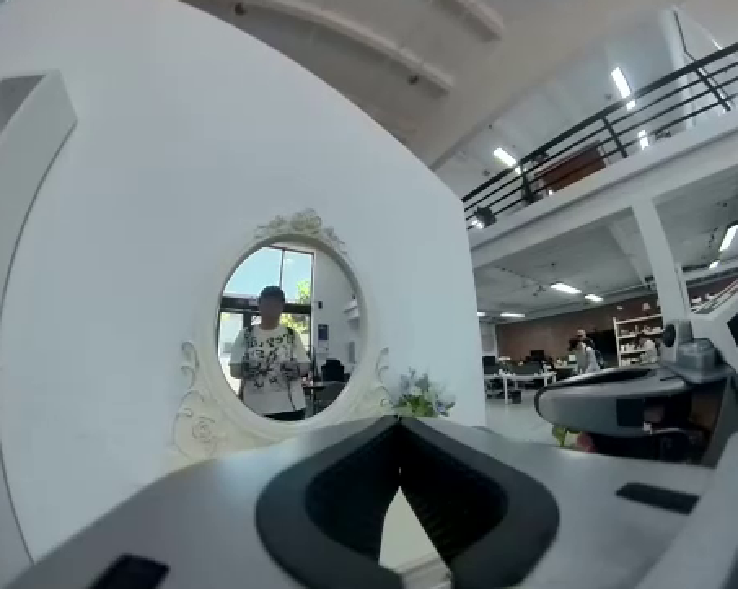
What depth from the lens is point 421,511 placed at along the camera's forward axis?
8.1 centimetres

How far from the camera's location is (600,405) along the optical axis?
0.366 ft

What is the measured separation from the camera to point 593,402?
4.57 inches

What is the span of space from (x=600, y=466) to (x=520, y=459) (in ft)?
0.088

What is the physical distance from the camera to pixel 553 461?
55 millimetres

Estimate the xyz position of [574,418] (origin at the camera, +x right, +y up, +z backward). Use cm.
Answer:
(14.2, -8.9, -12.7)

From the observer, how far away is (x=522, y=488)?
0.049 metres

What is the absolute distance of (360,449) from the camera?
0.251 ft

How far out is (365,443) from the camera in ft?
0.261

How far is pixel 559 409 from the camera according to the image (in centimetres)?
14.0

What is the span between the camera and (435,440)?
0.258ft

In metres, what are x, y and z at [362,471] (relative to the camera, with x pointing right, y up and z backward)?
(-0.003, -0.062, -0.076)

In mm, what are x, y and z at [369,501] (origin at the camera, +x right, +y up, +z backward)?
(-2, -79, -78)
